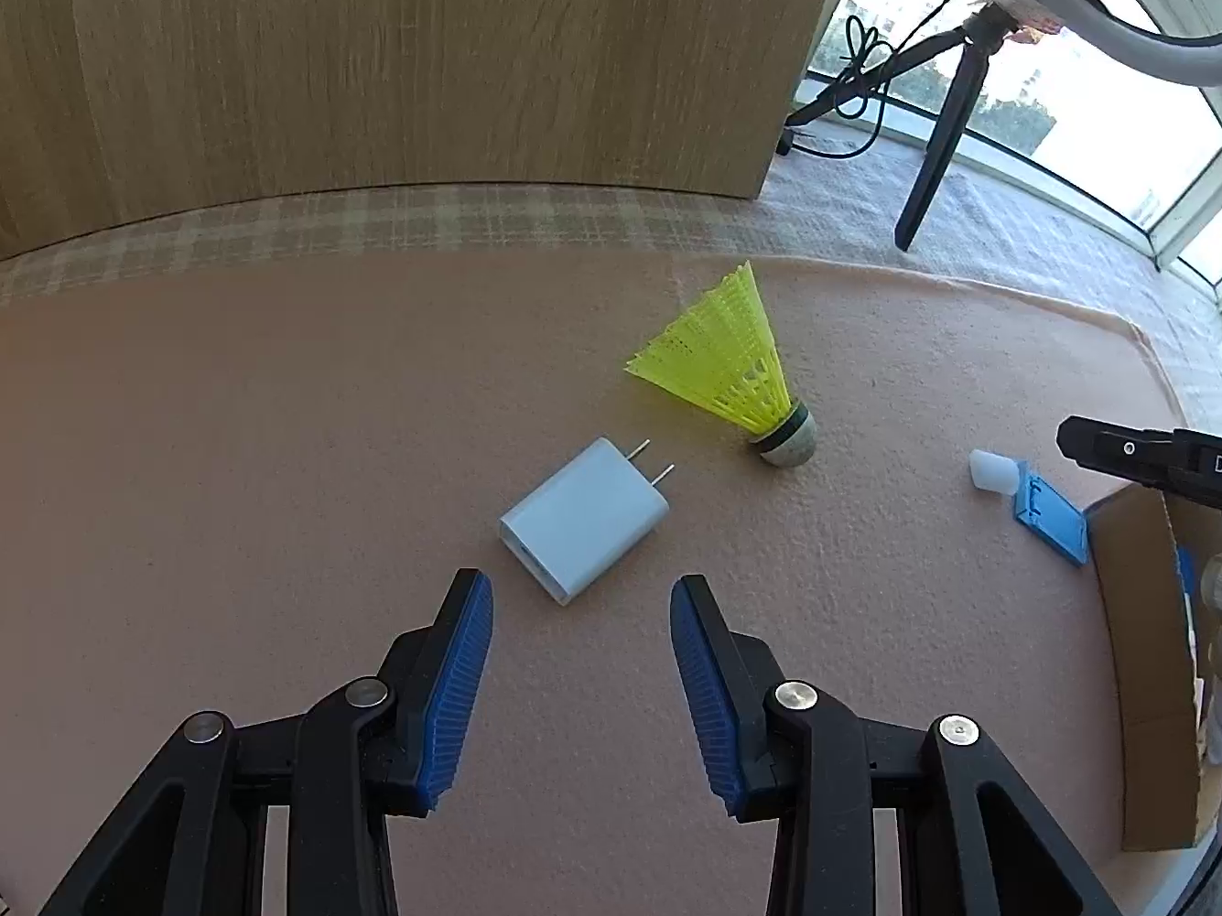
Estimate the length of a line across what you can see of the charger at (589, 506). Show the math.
True size: about 3.4 cm
Endpoints: (558, 471), (628, 549)
Size in the image = sqrt((628 - 558)^2 + (549 - 471)^2) = 105 px
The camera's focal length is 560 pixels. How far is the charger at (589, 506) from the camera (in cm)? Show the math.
Depth = focal length * true size / size in the image = 560 * 3.4 / 105 = 18.1 cm
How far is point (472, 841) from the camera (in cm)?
14.6
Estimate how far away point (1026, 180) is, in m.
0.447
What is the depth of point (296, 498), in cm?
18.7
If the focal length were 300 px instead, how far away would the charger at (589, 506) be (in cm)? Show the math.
Depth = focal length * true size / size in the image = 300 * 3.4 / 105 = 9.7 cm
